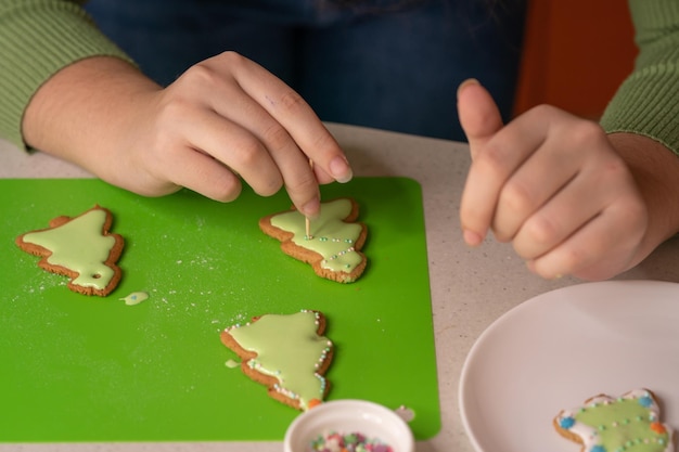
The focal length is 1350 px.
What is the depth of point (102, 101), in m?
0.876
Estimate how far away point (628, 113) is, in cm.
85.3
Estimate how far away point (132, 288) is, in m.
0.783
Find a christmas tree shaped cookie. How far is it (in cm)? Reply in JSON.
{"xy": [285, 356], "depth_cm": 73.3}
